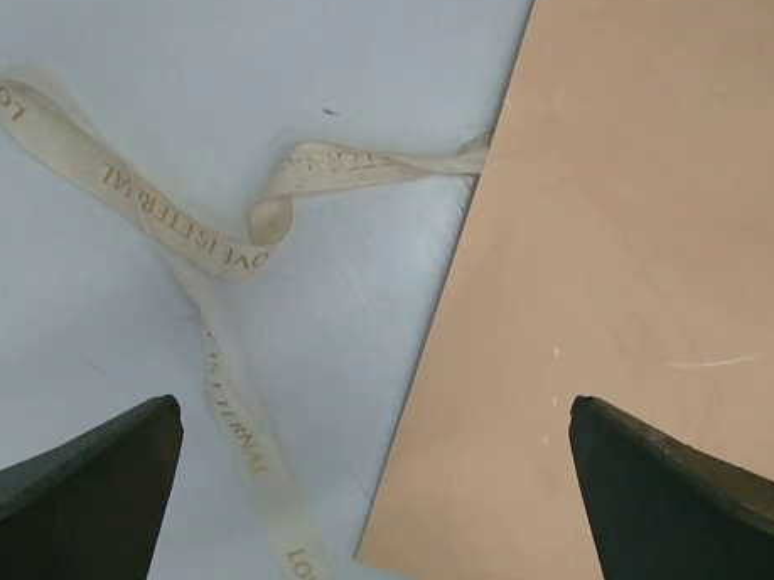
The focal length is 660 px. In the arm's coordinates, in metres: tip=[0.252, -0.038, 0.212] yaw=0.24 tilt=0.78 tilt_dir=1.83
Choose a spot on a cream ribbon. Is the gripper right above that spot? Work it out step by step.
Cream ribbon: at (29, 105)
Going straight down, the gripper lands at: (388, 325)
Gap right in the image ≈ -0.177 m
Gap up in the image ≈ 0.111 m
Image right, in the arm's axes = (cos(yaw), sin(yaw)) = (cos(0.24), sin(0.24)) = (0.971, 0.238)
Image up, in the arm's axes = (-sin(yaw), cos(yaw)) = (-0.238, 0.971)
Move = gap right * image right + gap up * image up = -0.177 * (0.971, 0.238) + 0.111 * (-0.238, 0.971) = (-0.198, 0.066) m
Target = tip + move = (0.252, -0.038) + (-0.198, 0.066) = (0.054, 0.028) m
Length of the move = sqrt((-0.198)^2 + 0.066^2) = 0.209 m
Lined up (within 0.02 m)? 0.209 >= 0.02, so no
